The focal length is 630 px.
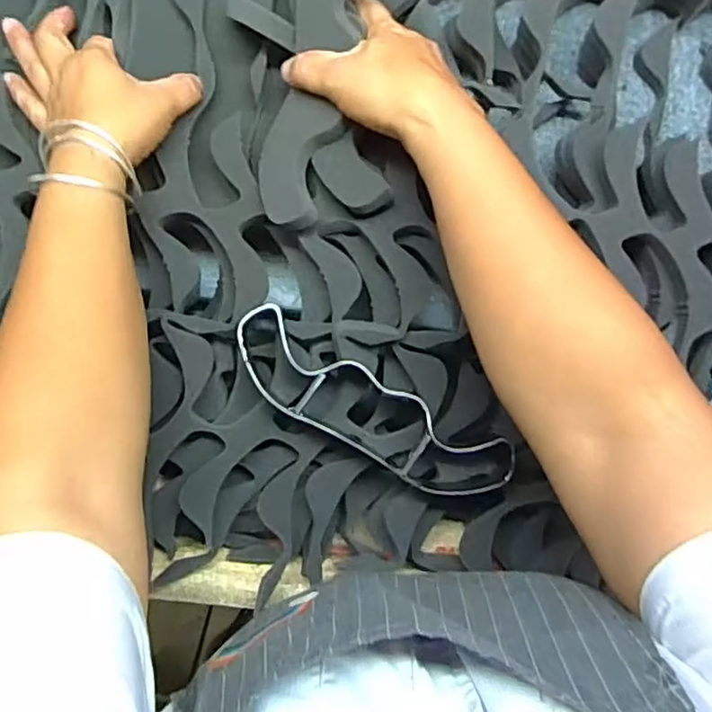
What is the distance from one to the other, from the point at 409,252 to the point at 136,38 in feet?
0.822

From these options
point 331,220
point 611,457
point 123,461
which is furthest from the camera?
point 331,220

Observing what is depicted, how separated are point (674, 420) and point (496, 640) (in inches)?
5.32

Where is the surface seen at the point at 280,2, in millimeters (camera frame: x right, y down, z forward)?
(-54, -256, 458)

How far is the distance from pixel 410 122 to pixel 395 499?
9.99 inches

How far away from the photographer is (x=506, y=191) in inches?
13.79

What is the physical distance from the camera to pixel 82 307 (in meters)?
0.360

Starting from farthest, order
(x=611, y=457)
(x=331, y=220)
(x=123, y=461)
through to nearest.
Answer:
(x=331, y=220) > (x=123, y=461) > (x=611, y=457)

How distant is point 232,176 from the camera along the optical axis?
0.446 meters

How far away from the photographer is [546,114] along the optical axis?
0.505m

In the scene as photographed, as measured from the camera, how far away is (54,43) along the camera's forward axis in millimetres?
438

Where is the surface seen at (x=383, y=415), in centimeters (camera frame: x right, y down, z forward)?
(2.1, 4.5, 47.8)

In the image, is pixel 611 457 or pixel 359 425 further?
pixel 359 425

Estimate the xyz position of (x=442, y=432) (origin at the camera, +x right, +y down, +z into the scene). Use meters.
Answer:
(0.065, 0.057, 0.474)

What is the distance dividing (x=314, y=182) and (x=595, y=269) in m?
0.205

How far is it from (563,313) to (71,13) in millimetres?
414

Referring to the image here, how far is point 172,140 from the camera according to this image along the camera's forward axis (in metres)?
0.446

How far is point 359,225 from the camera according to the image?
442mm

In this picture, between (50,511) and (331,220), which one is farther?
(331,220)

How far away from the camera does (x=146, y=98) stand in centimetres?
42.2

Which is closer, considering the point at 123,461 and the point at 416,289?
the point at 123,461

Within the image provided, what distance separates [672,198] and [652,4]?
0.580 feet

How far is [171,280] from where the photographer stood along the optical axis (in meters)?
0.449
